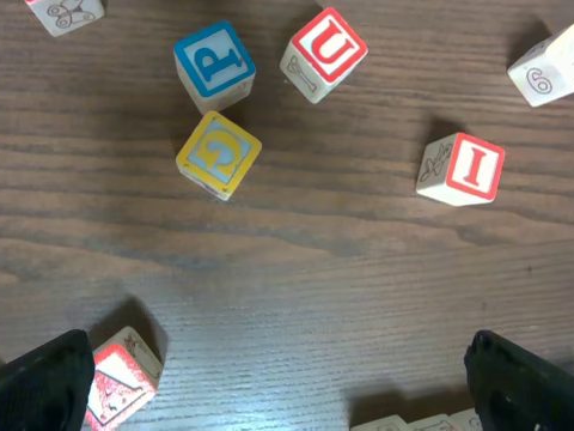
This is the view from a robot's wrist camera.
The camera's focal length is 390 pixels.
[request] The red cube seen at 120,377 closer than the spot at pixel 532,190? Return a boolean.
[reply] true
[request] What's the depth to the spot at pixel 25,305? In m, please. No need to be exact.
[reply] 0.19 m
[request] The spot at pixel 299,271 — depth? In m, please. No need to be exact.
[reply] 0.22 m
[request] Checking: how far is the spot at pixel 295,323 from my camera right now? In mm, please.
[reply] 214 mm
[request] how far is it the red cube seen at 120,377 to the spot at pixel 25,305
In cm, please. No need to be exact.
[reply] 7 cm
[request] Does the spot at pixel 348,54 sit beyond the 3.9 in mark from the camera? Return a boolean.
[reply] true
